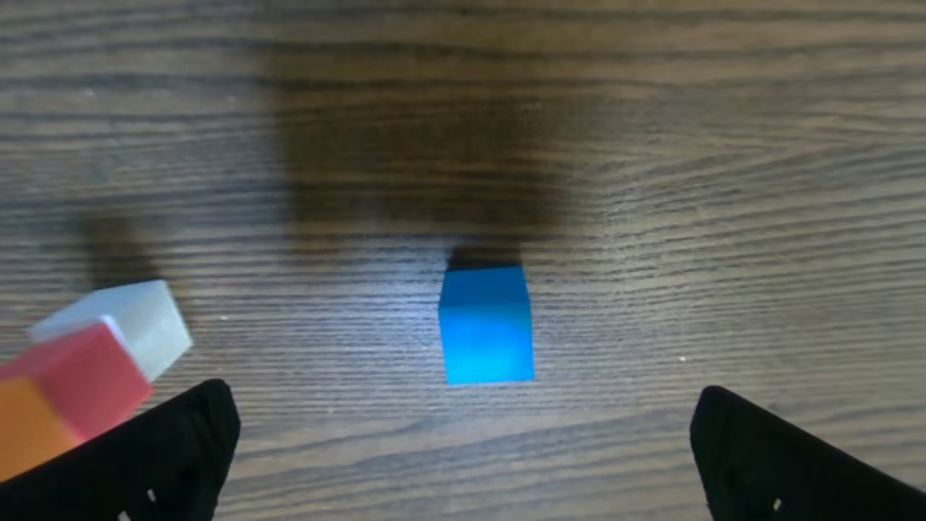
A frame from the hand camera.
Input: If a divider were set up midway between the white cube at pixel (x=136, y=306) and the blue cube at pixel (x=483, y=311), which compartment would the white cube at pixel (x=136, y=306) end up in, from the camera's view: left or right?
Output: Left
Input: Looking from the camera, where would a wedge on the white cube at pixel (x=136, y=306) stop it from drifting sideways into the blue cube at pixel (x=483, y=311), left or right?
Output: Right
